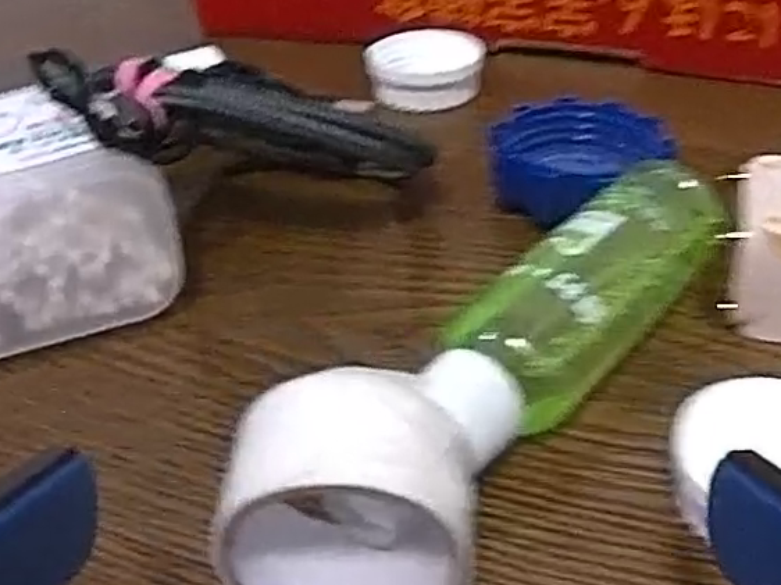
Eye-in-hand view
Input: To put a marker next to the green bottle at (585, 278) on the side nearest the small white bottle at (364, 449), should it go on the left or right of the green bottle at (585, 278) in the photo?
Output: left
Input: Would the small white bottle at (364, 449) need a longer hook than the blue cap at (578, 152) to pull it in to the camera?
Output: no
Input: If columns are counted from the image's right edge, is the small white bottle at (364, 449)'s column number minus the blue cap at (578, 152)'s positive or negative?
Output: positive
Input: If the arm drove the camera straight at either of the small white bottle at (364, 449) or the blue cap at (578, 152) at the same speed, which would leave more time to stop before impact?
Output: the blue cap
